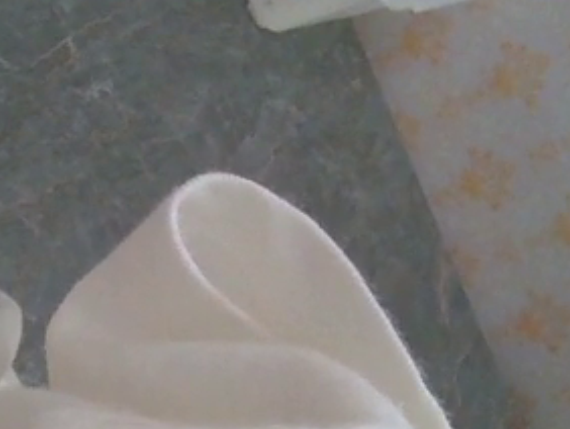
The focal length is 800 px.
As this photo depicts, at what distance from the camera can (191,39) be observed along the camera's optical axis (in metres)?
0.55

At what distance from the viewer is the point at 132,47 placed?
1.616ft

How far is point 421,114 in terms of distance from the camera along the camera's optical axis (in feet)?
2.60

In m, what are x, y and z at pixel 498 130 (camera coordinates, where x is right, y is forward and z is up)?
(0.187, 0.758, 0.072)

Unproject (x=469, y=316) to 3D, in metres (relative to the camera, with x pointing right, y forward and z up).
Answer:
(0.161, 0.728, -0.092)

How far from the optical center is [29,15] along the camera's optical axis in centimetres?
43.2

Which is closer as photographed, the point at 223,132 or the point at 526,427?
the point at 223,132

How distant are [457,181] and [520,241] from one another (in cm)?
8.0

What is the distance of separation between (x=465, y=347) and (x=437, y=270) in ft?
0.23

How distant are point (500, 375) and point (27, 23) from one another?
0.52m

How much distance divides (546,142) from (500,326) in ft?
0.57

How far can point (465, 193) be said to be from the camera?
0.78m

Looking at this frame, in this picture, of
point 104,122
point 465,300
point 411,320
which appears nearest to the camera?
point 104,122

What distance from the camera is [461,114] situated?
0.77 meters

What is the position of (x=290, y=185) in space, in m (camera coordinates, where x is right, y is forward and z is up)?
(0.002, 0.576, 0.020)

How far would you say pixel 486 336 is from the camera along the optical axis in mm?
787

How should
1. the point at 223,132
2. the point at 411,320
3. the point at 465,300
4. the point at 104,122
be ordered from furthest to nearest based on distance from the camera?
the point at 465,300
the point at 411,320
the point at 223,132
the point at 104,122

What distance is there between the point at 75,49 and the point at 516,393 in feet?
1.77

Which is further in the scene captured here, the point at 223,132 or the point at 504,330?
the point at 504,330

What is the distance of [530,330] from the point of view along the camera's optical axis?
2.511 ft

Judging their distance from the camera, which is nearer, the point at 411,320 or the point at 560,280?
the point at 411,320

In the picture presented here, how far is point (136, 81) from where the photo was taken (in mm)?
484

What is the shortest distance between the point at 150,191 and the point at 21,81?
0.10 meters
